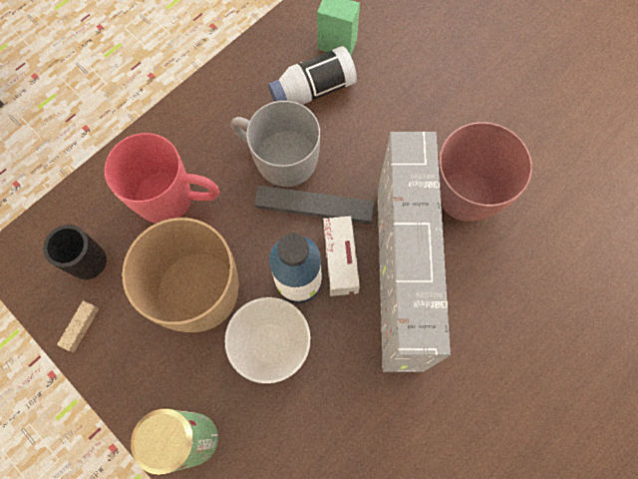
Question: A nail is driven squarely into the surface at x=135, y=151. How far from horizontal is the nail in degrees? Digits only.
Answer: 3

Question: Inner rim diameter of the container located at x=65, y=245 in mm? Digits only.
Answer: 39

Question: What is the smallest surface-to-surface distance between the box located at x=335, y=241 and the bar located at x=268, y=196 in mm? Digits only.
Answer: 6

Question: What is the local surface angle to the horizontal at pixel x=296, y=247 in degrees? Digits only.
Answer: 0

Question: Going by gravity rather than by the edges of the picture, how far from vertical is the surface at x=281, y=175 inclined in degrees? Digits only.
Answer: 2

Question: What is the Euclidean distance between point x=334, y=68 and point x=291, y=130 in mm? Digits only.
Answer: 91

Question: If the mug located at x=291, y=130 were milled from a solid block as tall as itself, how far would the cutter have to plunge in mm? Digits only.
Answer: 63

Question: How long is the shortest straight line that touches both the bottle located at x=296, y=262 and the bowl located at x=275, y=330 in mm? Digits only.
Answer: 7

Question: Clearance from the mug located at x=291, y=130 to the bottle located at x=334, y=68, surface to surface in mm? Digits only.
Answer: 23

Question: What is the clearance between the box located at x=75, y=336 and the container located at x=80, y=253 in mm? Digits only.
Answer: 27

